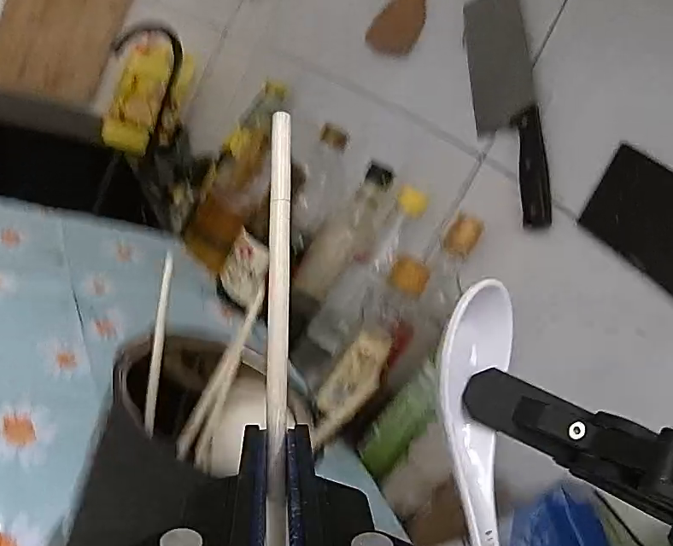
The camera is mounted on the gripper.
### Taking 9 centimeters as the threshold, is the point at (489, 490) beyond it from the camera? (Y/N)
Y

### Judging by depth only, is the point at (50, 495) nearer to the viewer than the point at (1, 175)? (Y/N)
Y

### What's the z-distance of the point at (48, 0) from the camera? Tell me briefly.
84.6 centimeters or so.

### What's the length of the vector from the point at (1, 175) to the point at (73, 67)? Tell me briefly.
Somewhere around 27.2 centimeters.

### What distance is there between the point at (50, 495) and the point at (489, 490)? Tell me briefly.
29.5 centimeters

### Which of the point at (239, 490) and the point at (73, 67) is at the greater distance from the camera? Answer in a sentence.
It would be the point at (73, 67).

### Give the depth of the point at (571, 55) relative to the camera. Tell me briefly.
Approximately 47.4 centimeters.

